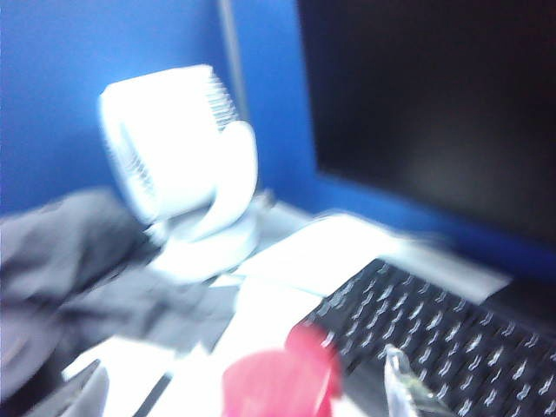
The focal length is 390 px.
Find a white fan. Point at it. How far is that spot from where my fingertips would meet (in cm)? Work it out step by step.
Where the fingertips would meet: at (246, 360), depth ≈ 9.6 cm
White fan: at (182, 154), depth ≈ 50.7 cm
Forward = object depth - fingertip depth = 50.7 - 9.6 = 41.1 cm
Right of the fingertips ≈ -12.0 cm
Down from the fingertips ≈ -10.5 cm
Distance = √(forward² + right² + down²) = √(41.1² + (-12.0)² + (-10.5)²) = 44.1 cm
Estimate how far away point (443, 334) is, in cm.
35.4
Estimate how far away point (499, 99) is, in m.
0.26
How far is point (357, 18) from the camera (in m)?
0.33
